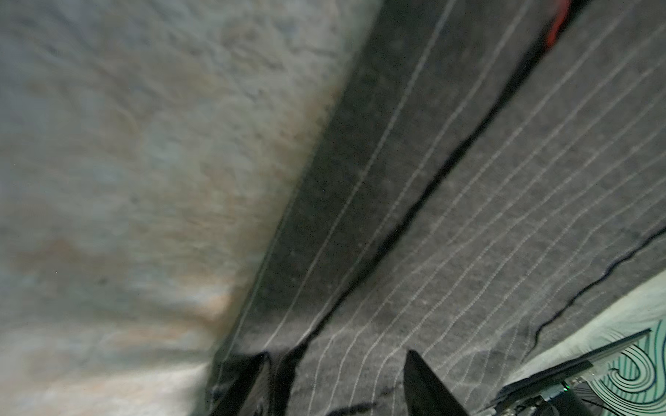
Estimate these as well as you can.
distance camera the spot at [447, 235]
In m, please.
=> ~0.082 meters
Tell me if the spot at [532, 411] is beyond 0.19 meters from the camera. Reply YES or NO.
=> YES
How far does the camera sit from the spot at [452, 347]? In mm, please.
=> ~133 millimeters
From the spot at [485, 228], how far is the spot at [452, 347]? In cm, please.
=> ~8.1 centimeters
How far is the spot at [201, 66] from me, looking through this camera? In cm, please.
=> ~4.3 centimeters
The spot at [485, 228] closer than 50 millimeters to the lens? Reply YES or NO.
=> NO
